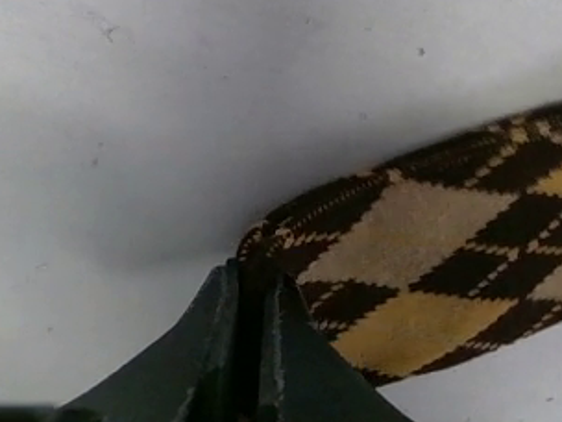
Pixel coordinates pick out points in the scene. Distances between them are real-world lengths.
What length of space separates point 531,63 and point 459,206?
0.035 metres

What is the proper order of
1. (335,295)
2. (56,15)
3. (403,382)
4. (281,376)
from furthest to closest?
(403,382) → (335,295) → (56,15) → (281,376)

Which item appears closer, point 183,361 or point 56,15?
point 183,361

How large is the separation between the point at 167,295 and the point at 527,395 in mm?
141

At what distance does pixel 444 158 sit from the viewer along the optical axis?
0.156 meters

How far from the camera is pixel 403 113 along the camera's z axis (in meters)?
0.151

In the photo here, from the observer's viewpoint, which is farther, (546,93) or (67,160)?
(546,93)

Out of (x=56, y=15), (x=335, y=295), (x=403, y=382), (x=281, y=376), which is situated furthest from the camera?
(x=403, y=382)

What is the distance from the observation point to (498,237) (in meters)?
0.173

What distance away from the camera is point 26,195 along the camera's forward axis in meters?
0.140

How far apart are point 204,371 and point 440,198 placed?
0.086 m

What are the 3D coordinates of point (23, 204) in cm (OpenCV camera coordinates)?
(-5.0, -0.1, 14.1)

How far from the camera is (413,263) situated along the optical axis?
0.563 feet

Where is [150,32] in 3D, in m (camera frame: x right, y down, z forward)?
(-0.022, -0.031, 0.124)

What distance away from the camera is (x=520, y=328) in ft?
0.643

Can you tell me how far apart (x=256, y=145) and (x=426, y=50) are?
0.038m

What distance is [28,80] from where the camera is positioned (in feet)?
0.407

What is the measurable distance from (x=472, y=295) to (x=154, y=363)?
10.9 centimetres

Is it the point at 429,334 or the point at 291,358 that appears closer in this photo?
the point at 291,358

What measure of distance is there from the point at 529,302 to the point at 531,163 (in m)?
0.047

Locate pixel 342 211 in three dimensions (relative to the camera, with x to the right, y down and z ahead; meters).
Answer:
(0.013, 0.000, 0.157)

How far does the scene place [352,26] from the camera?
134 millimetres

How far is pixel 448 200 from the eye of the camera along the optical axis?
162 mm
